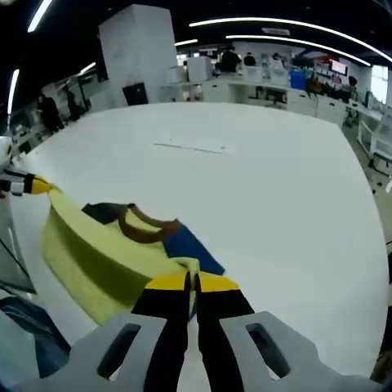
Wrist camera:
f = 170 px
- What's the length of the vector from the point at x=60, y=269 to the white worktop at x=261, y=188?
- Around 44.7 cm.
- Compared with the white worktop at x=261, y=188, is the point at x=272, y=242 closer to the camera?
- Yes.
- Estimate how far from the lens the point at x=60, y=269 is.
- Around 23.1 cm.
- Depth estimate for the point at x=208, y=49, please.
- Around 371.3 cm.
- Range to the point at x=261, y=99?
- Around 379.0 cm.
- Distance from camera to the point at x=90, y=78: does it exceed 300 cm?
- Yes.
